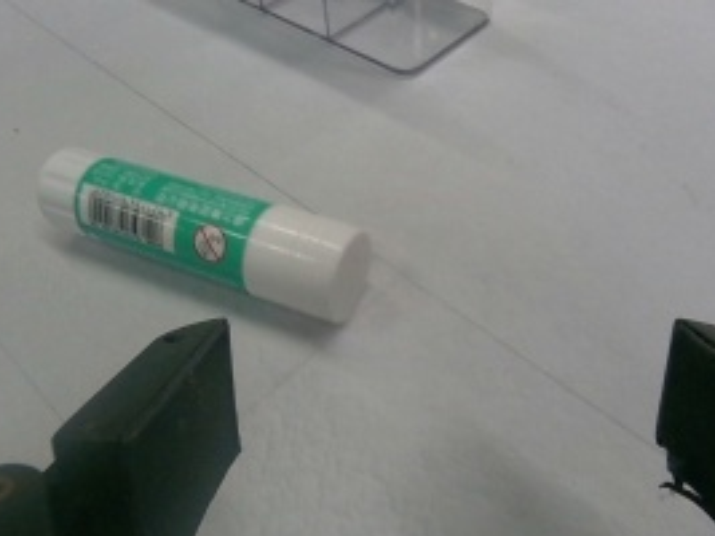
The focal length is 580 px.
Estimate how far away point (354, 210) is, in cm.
18.8
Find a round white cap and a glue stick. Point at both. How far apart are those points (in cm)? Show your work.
Round white cap: at (62, 170), depth ~ 16.5 cm
Glue stick: at (277, 250), depth ~ 14.7 cm
Offset in the image plane ~ 6.9 cm
Depth offset = 16.5 - 14.7 = 1.8 cm
Straight-line distance = sqrt(offset in the image plane**2 + depth offset**2) = sqrt(6.9**2 + 1.8**2) = 7.1 cm
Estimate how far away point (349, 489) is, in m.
0.14
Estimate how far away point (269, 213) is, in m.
0.15
